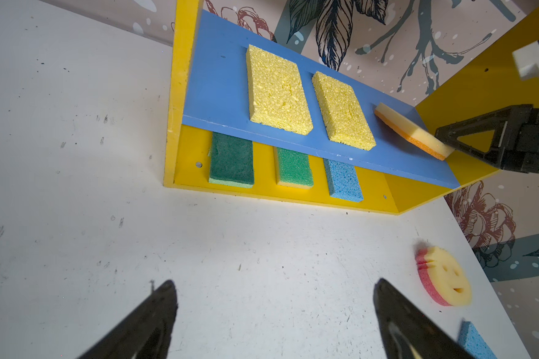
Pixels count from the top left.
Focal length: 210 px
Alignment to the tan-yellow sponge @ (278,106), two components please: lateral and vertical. Right by 0.2 inches; up by 1.6 inches
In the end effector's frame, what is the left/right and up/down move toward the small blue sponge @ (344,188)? Right by 5.7 inches; down by 5.4 inches
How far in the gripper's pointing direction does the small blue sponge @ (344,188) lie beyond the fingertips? Roughly 11.9 inches
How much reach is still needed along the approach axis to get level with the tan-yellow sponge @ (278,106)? Roughly 7.2 inches
